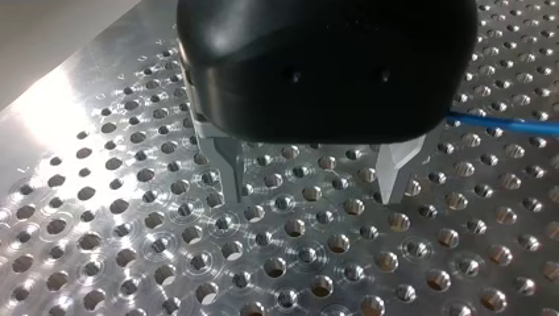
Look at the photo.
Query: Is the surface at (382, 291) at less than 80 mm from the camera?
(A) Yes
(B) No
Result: (B)
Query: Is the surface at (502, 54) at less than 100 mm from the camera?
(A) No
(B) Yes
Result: (A)
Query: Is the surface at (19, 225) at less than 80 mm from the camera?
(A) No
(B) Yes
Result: (A)
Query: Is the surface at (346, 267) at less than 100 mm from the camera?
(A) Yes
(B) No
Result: (B)
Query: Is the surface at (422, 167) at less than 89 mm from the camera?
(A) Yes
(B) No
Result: (B)
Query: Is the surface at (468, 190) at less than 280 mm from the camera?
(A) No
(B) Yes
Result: (B)
